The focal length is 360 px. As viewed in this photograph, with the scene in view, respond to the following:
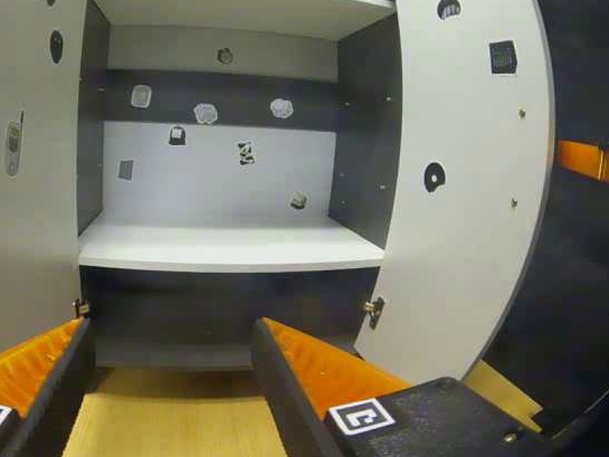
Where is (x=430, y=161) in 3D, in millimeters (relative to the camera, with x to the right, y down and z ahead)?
(168, -87, 437)

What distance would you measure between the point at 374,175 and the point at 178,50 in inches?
17.93

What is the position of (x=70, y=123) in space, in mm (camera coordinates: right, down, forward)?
(-261, -133, 324)

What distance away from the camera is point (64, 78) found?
0.281 metres

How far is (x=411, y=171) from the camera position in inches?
18.79

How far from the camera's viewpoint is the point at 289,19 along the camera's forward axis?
0.540 meters

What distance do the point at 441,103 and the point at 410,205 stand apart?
0.507ft

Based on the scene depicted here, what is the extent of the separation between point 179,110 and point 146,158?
0.127 meters

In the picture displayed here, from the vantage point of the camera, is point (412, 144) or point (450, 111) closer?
point (450, 111)

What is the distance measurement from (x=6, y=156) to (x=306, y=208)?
630mm

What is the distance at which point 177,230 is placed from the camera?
0.578m

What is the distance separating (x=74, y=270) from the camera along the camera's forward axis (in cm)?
37.3

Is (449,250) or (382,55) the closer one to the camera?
(449,250)

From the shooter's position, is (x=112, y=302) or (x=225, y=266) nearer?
(x=225, y=266)

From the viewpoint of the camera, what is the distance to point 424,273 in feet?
1.438

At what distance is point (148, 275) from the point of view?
0.654 meters

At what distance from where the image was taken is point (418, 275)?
450 millimetres
